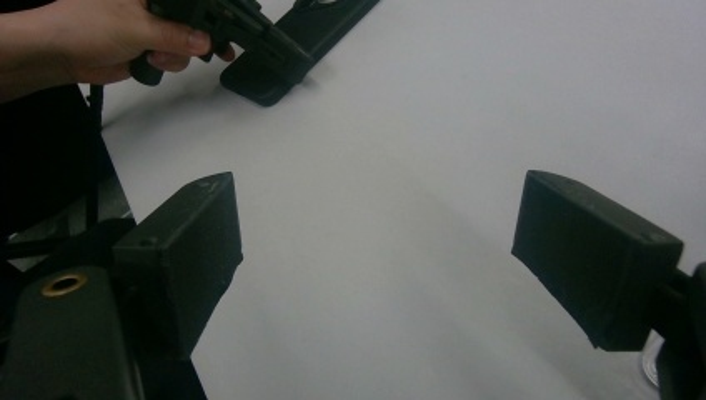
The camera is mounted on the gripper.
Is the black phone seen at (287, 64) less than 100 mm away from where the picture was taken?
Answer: No.
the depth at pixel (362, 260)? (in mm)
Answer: Around 202 mm.
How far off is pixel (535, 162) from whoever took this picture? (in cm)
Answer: It's roughly 20.2 cm from the lens.
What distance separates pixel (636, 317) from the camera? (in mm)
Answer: Somewhere near 71 mm.
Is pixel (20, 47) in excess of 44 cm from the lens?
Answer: No.
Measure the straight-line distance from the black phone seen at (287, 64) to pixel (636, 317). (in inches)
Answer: About 10.7 in.
